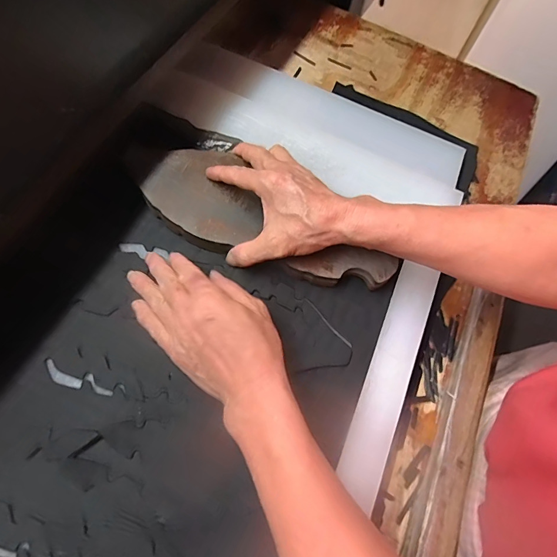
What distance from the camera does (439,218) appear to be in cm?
33.4

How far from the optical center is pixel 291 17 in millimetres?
659

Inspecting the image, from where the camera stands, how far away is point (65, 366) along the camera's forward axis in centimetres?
33.2

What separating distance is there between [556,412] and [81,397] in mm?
379

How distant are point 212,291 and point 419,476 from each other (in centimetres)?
27.2

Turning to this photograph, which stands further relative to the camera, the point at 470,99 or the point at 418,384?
the point at 470,99

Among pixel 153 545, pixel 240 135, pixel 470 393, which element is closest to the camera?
pixel 153 545

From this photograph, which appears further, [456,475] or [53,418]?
[456,475]

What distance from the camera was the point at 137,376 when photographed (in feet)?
1.094

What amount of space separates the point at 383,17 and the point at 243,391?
5.495 ft

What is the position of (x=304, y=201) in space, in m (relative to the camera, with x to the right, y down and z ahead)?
(0.023, -0.069, 0.344)

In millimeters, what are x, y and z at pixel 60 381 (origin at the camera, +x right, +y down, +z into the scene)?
(-187, 88, 327)

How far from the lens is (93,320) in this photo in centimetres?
35.2

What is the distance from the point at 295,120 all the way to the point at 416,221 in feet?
0.856

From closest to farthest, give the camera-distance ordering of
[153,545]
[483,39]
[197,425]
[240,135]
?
[153,545], [197,425], [240,135], [483,39]

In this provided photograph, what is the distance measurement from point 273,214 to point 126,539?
0.285 meters

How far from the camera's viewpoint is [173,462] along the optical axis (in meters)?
0.314

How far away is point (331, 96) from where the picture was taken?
0.543 meters

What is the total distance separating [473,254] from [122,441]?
0.334m

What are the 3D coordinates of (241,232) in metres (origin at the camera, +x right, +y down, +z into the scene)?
(-0.038, -0.046, 0.382)

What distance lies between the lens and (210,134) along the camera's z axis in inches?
18.14

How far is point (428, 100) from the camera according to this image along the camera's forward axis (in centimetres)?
59.9

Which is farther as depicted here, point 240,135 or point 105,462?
point 240,135
